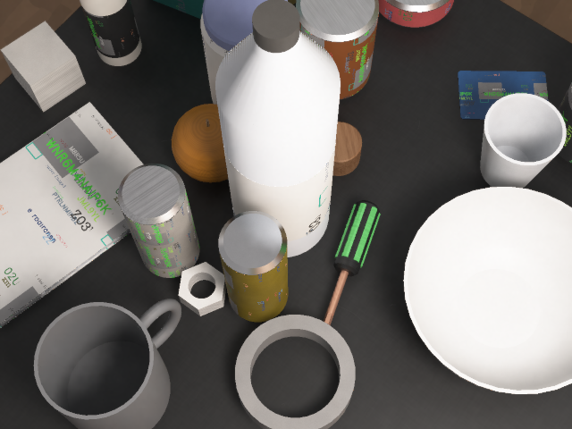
Operator: Find the distance between the point at [96, 394] and the camera. Answer in a sentence.
Robot: The point at [96, 394] has a depth from the camera of 81.2cm.
Operator: Depth of the nut at [196, 276] from the viewer? Answer in a sentence.
Robot: The distance between the lens and the nut at [196, 276] is 84.2cm.
Operator: How far is the mug at [106, 365] from me, looking through this camera? Answer in a sentence.
Robot: Relative to the camera, the mug at [106, 365] sits at a depth of 82.1cm.
Operator: Distance, the mug at [106, 365] to the can at [255, 264]? Answer in a sentence.
Robot: The mug at [106, 365] and the can at [255, 264] are 19.1cm apart.
